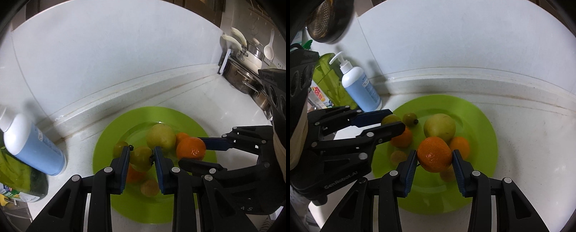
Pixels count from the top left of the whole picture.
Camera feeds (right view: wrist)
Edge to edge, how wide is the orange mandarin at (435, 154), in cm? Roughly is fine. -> 4 centimeters
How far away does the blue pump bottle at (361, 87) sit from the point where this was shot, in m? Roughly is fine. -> 0.19 meters
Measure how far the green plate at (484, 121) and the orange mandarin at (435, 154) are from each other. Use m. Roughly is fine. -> 0.12 meters
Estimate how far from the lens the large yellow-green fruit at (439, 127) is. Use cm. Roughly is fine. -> 15 centimeters
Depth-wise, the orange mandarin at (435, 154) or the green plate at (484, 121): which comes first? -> the orange mandarin
